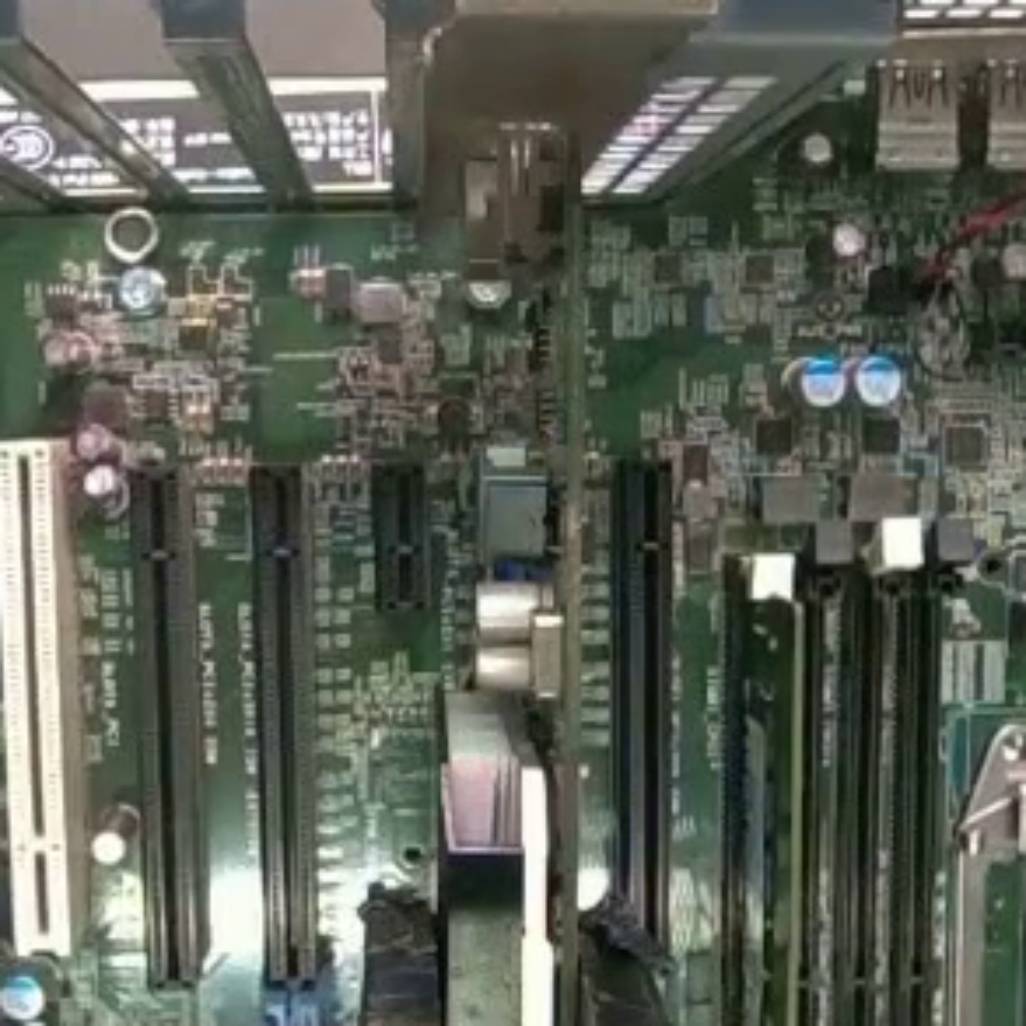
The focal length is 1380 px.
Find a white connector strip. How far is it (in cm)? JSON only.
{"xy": [26, 467], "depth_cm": 22.4}
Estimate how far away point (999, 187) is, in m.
0.234
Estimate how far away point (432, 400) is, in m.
0.236
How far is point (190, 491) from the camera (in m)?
0.235
